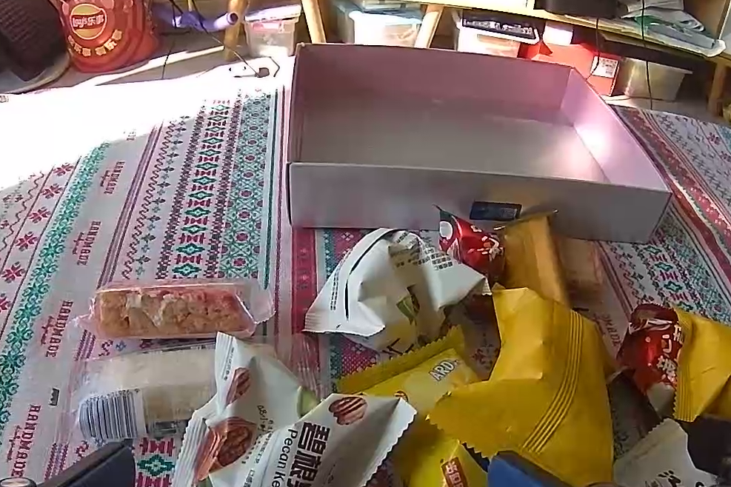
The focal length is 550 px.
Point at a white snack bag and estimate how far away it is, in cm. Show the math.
Location: (392, 287)
Edges: (337, 265), (441, 333)
Span in pixels = sqrt((441 - 337)^2 + (333 - 265)^2) = 124 px
Actual span ≈ 5.6 cm
Depth = focal length * actual span / span in pixels = 550 * 5.6 / 124 = 24.8 cm
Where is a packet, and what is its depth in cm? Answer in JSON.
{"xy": [437, 467], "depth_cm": 19.5}
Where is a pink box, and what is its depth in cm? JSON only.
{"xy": [395, 133], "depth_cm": 39.1}
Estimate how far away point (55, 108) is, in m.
0.43
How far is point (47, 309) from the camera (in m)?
0.28
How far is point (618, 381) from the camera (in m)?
0.25
